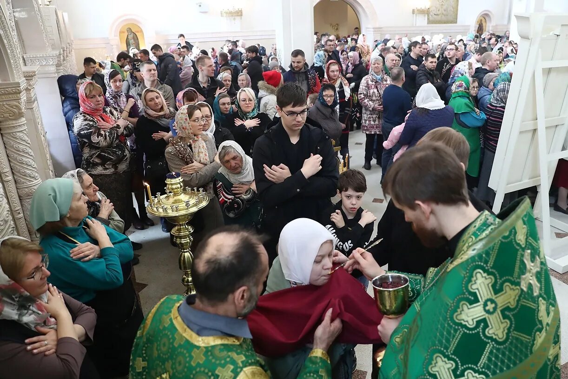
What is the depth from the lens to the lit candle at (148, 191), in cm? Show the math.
Edge pixels: (145, 181), (149, 201)
Physical span across the line of sight ≈ 15.3 cm
Apparent span = √((149 − 145)² + (201 − 181)²) = 20 px
Focal length ≈ 400 px
Distance from the camera = focal length × physical span ÷ apparent span = 400 × 15.3 ÷ 20 = 306.0 cm
